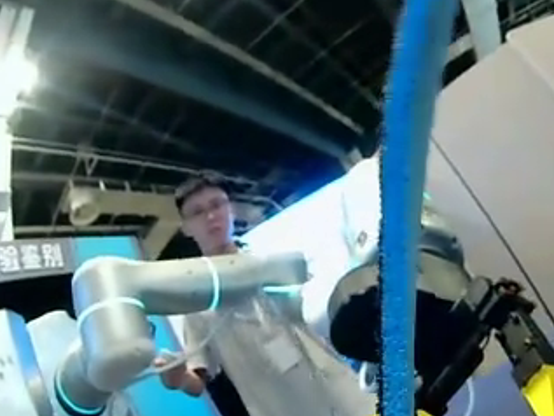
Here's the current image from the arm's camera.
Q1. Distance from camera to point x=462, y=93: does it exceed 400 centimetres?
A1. No.

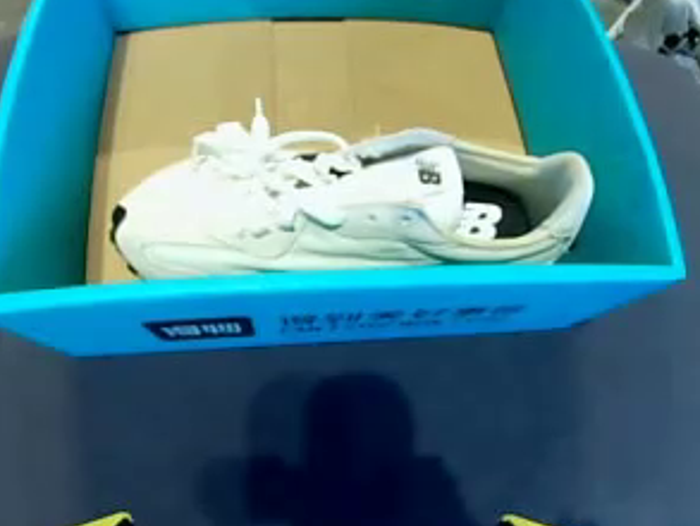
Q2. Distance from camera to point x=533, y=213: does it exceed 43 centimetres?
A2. No.

